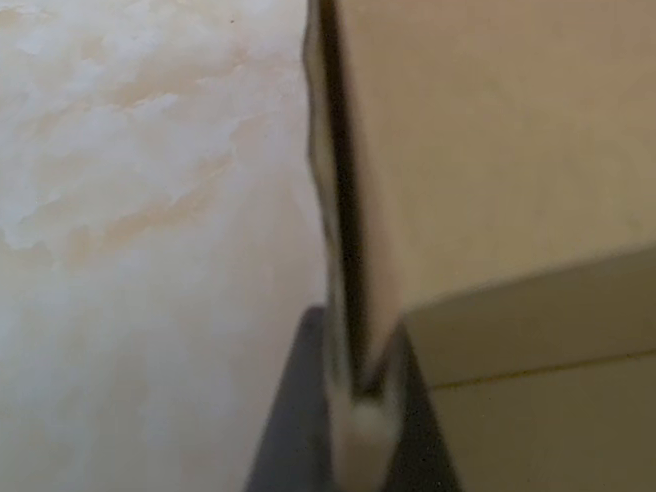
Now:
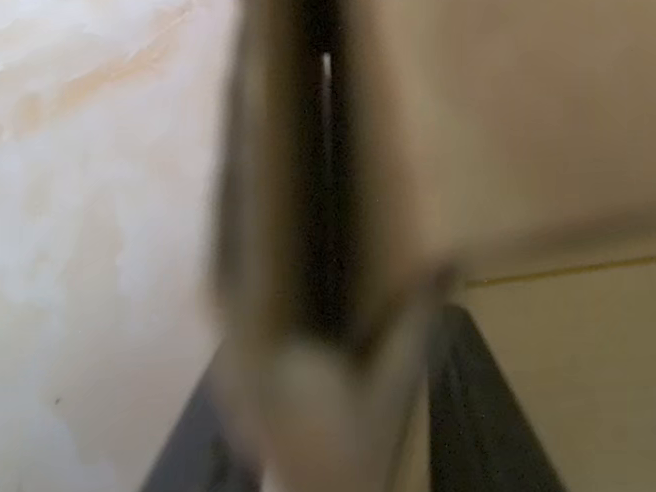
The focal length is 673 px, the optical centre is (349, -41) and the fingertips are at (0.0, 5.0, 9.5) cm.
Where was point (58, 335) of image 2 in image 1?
[82, 478]
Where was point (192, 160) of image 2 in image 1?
[221, 316]
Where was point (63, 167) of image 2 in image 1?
[103, 306]
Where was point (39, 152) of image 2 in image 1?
[83, 288]
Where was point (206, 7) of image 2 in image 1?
[243, 162]
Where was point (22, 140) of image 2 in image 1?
[69, 274]
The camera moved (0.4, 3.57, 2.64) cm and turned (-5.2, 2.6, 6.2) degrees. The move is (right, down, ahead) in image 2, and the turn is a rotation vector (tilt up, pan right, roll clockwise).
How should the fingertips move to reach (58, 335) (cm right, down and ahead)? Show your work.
In image 1: (82, 478)
Lens distortion: small, but non-square pixels can throw off triangulation
Depth by eye ≈ 16.2 cm
Right of the camera ≈ -7.0 cm
Down from the camera ≈ 8.5 cm
From the fingertips = (right, down, depth) − fingertips = (-7.0, 8.5, 16.2) − (0.0, 5.0, 9.5) = (-7.0, 3.5, 6.7) cm
Would closing now pinch that exact spot? no
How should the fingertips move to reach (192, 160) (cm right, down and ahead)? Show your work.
In image 1: (221, 316)
Lens distortion: small, but non-square pixels can throw off triangulation
Depth by eye ≈ 18.7 cm
Right of the camera ≈ -4.4 cm
Down from the camera ≈ 5.2 cm
From the fingertips = (right, down, depth) − fingertips = (-4.4, 5.2, 18.7) − (0.0, 5.0, 9.5) = (-4.4, 0.2, 9.2) cm
Would closing now pinch that exact spot? no
